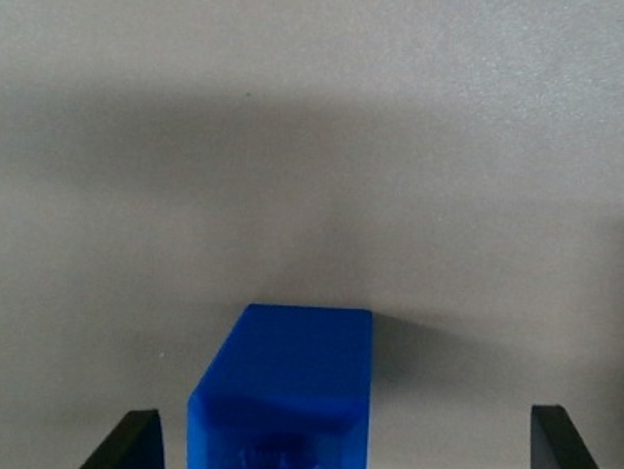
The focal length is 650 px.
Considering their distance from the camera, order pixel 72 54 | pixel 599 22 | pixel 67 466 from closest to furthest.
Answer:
pixel 599 22, pixel 72 54, pixel 67 466

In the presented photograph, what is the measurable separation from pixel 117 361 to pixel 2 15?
0.124 meters

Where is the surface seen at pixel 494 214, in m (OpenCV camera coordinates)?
(0.063, -0.007, 0.217)

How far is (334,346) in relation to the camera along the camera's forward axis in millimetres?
199

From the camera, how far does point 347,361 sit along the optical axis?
188 millimetres

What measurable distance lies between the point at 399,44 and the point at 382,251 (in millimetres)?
71

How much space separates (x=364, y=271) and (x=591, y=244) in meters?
0.080

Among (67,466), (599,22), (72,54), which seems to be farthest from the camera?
(67,466)

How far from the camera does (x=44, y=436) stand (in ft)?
0.831

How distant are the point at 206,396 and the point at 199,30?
11.8 cm

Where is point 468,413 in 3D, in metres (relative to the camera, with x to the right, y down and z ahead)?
(0.057, 0.065, 0.234)

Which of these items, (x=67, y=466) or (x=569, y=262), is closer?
(x=569, y=262)

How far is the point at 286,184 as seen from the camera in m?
0.223

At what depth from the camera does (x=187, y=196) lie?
0.745 ft

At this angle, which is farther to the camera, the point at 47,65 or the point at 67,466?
the point at 67,466

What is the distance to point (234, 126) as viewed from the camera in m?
0.220

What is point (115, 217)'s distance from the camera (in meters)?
0.232

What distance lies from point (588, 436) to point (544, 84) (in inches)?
5.13

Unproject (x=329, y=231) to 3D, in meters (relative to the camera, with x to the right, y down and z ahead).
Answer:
(0.007, -0.001, 0.225)

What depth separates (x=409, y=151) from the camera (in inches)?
8.48

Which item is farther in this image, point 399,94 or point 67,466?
point 67,466

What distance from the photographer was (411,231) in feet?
0.727

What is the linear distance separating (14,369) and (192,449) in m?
0.111
